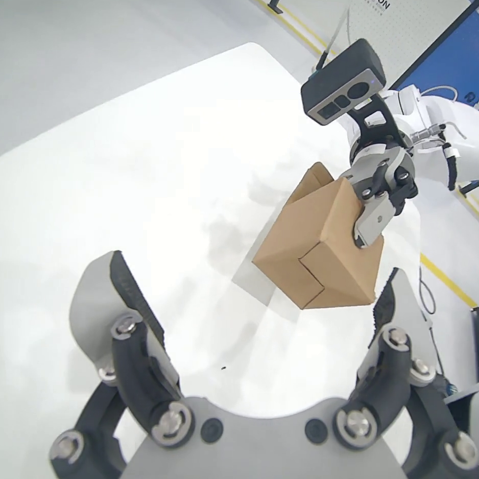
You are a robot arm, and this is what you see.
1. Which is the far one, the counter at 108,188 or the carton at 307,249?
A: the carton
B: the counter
B
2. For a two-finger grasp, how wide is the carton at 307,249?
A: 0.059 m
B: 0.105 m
B
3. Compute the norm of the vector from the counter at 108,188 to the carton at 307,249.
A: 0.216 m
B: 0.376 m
A
